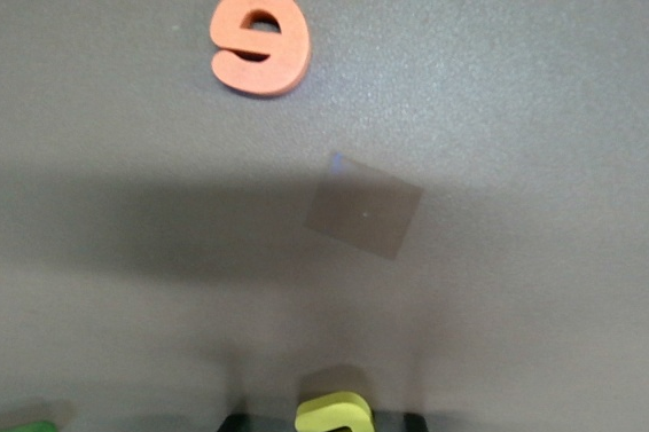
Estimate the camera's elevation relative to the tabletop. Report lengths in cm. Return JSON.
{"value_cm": 13.4}
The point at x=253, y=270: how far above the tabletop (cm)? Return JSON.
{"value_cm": 0.0}
